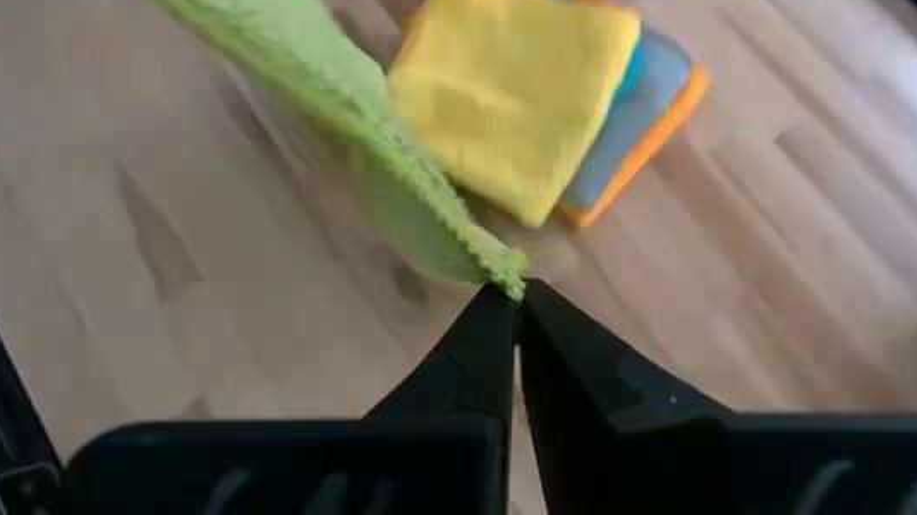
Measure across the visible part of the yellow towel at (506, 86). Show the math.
True span ≈ 14.7 cm
Edges: (406, 43), (600, 126)
Span in the image = √((600 − 406)² + (126 − 43)²) = 211 px
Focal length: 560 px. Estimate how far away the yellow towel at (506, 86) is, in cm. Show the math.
Distance from the camera = focal length × true span / span in the image = 560 × 14.7 / 211 = 39.0 cm
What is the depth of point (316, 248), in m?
0.396
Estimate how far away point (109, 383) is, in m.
0.367
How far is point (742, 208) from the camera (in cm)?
41.1
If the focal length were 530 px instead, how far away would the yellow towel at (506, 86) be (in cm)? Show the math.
Distance from the camera = focal length × true span / span in the image = 530 × 14.7 / 211 = 36.9 cm
